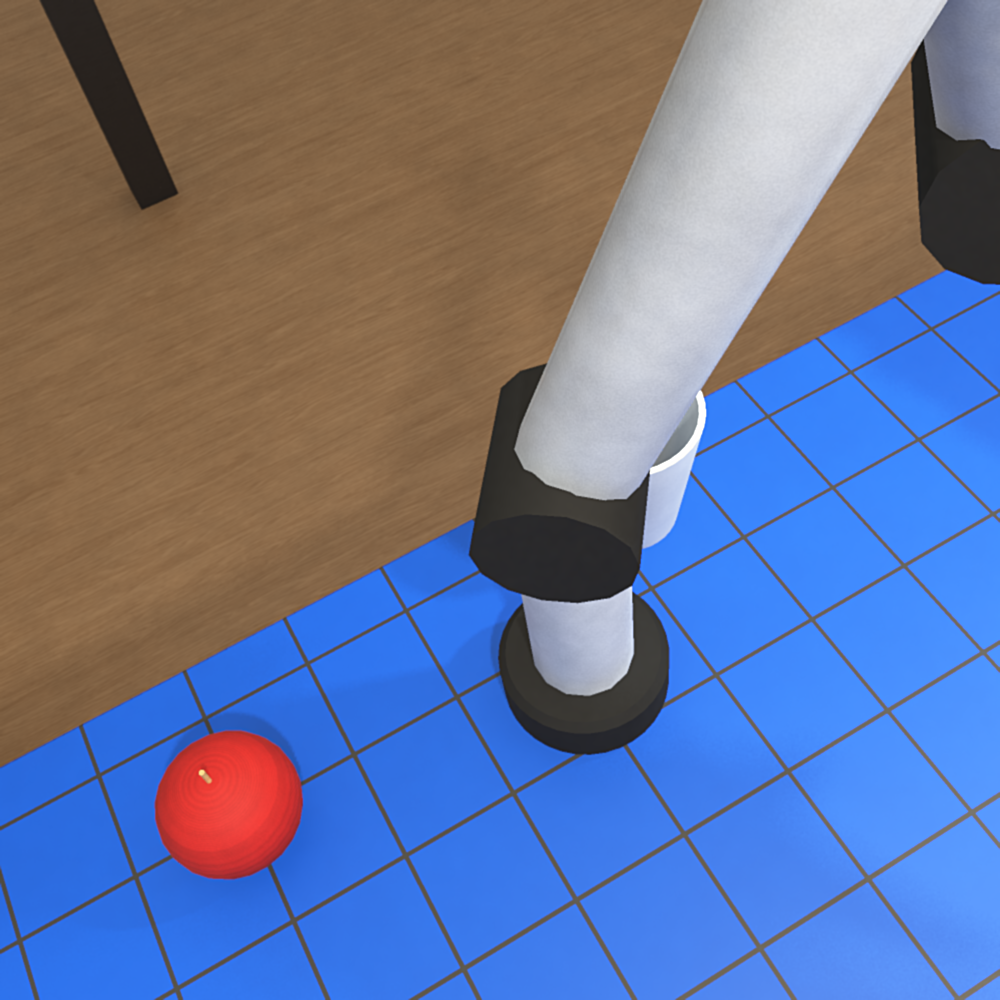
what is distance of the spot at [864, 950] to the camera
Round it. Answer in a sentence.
The depth is 0.51m.
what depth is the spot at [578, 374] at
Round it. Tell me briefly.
0.36m, roughly.
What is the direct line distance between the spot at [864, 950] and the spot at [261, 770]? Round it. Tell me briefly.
Roughly 0.28m in a straight line.
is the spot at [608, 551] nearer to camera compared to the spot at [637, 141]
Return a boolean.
true
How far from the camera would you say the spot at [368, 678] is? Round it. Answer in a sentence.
It's about 0.61m away.
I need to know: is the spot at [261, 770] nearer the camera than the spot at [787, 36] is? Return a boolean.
false
